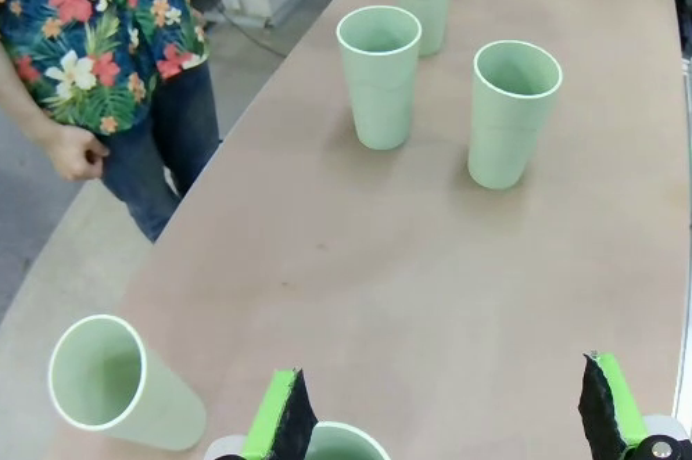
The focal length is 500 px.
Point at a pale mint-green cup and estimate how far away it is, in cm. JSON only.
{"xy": [517, 76], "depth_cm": 52.1}
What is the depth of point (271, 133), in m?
0.639
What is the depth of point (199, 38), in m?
0.820
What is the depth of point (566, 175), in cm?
60.0
